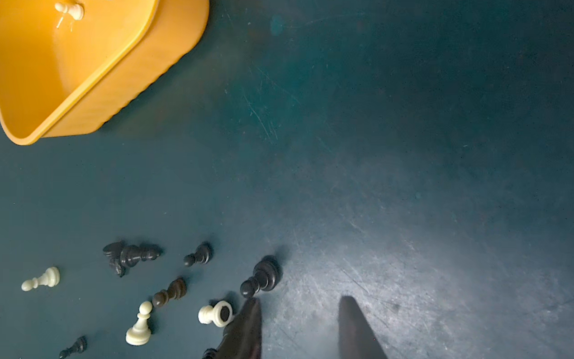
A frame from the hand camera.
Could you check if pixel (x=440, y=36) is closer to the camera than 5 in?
No
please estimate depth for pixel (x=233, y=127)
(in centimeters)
25.6 cm
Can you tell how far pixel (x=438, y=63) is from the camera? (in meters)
0.183 m
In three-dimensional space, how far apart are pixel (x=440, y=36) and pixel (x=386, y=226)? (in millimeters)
118 mm
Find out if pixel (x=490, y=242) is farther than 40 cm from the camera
No
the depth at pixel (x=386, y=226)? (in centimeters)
20.8 cm
